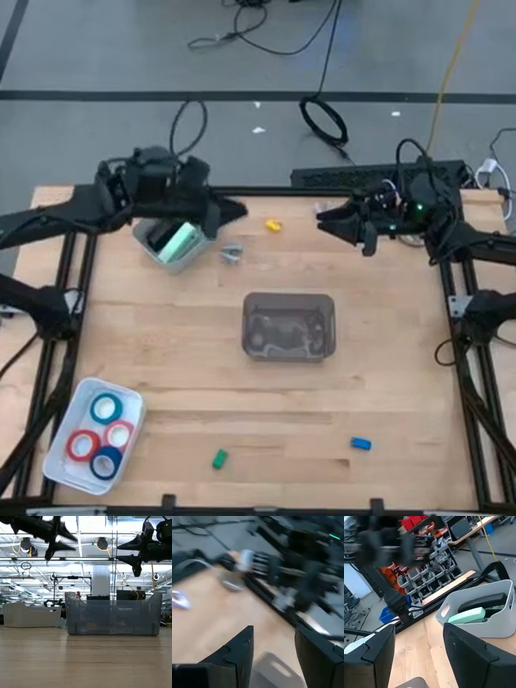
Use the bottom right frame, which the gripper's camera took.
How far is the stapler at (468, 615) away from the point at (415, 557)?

0.233 meters

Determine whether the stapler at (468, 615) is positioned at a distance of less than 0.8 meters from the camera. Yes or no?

Yes

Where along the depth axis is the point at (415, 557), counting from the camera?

0.312 meters

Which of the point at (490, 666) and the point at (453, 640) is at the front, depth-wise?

The point at (490, 666)

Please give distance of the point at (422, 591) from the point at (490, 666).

2.375 meters

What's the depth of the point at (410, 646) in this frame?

0.566 meters

